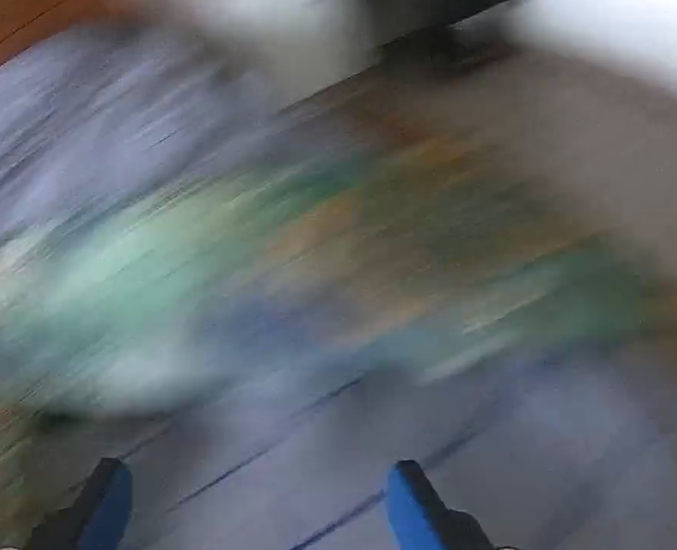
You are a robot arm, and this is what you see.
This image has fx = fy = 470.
Can you tell how far pixel [463, 445] is from the camera? (Unit: centimeters) 16.8 cm
What's the camera depth reading for pixel [471, 74]? (Unit: centimeters) 173.6 cm
What's the length of the vector from pixel [471, 74] to pixel [409, 432]? (Unit: centimeters) 186.4 cm
I need to know: is pixel [77, 458] over 54 cm from the camera? Write 1 for yes and 0 for no. 0
Is pixel [129, 57] further back in the scene than pixel [409, 432]? Write 1 for yes and 0 for no. 1
